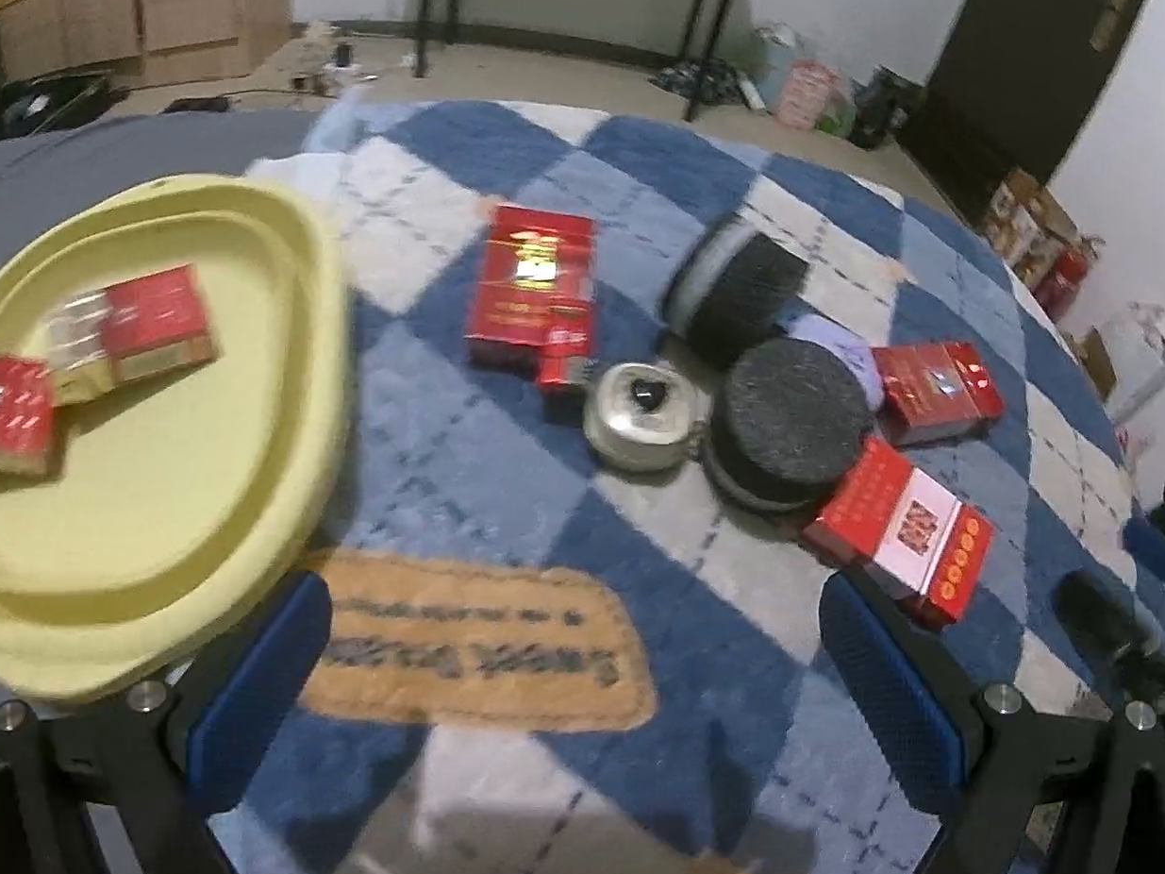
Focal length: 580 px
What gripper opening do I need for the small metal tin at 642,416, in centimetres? 5.1 centimetres
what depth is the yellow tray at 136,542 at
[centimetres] 19.1 centimetres
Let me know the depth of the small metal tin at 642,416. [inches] 9.6 inches
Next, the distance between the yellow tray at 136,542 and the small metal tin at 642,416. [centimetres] 22.9 centimetres
